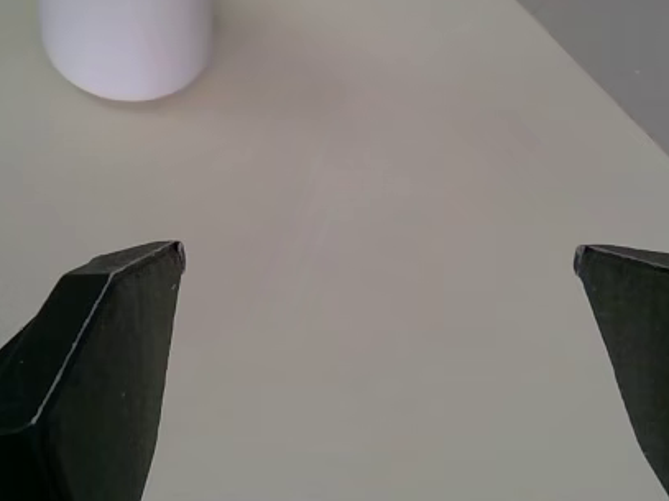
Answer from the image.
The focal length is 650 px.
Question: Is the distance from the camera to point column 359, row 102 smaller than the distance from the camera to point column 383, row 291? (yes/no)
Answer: no

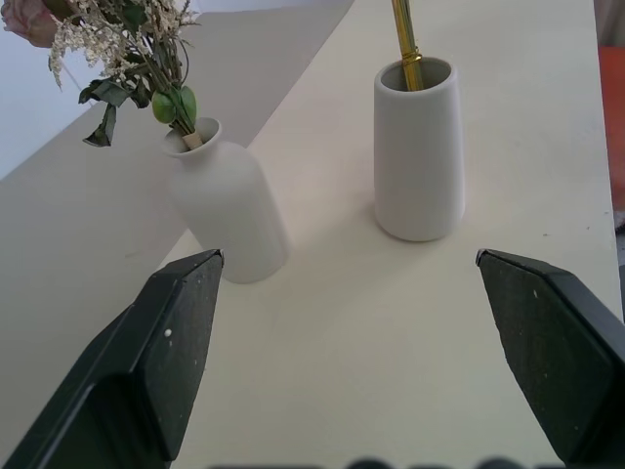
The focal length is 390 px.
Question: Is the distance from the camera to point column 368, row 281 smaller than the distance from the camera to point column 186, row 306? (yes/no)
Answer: no

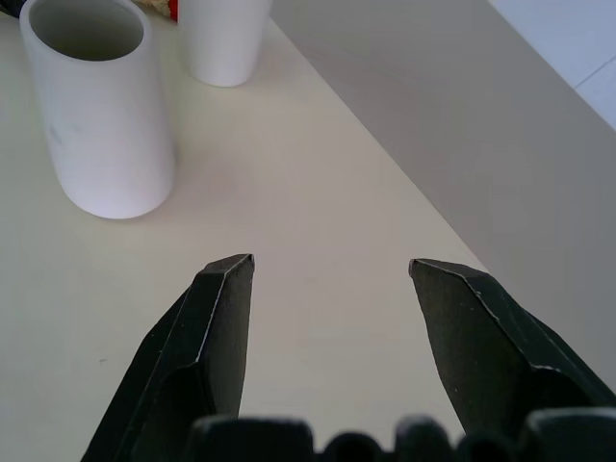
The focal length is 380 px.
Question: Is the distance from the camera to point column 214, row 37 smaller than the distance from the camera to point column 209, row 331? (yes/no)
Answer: no

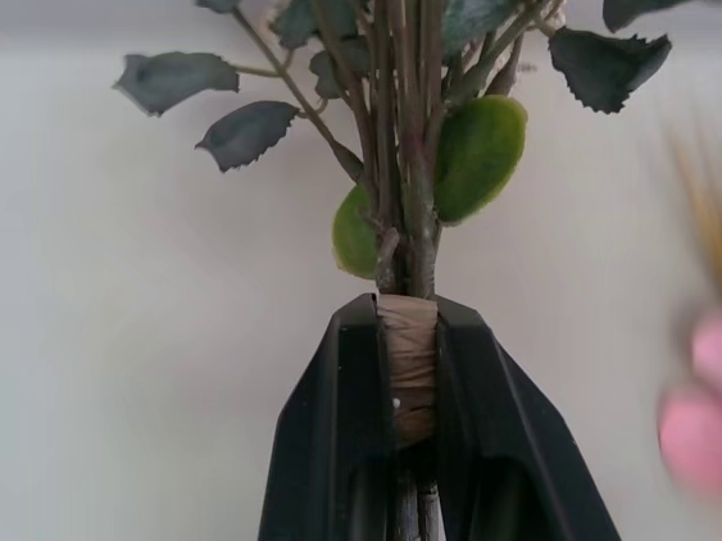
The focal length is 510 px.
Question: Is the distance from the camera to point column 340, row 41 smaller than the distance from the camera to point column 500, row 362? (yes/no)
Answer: no

